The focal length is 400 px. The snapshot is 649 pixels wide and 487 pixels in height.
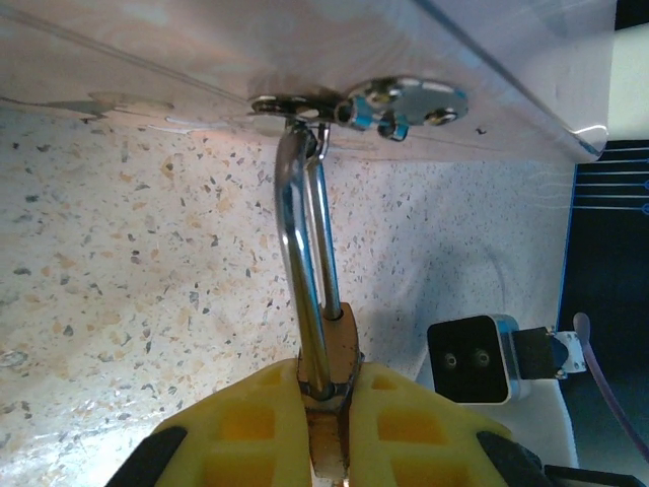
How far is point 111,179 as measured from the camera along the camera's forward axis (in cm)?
9.6

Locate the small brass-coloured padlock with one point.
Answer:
[332, 350]

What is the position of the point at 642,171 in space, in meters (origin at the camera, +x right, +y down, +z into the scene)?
(0.476, -0.106, 0.585)

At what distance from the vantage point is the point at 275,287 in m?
0.141

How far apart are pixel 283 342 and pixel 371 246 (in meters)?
0.065

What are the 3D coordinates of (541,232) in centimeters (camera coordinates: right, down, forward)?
(24.7, -1.2, 44.7)

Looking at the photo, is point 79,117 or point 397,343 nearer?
point 79,117

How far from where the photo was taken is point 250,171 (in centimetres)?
12.9

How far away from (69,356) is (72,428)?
0.059ft

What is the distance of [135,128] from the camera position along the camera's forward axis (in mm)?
99

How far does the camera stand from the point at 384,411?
2.70 inches

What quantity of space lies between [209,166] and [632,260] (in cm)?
67.6

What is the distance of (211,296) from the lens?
0.398 ft

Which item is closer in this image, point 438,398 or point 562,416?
point 438,398

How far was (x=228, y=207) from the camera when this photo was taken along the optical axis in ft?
0.405

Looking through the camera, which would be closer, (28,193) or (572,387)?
(28,193)

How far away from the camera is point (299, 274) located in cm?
6.3
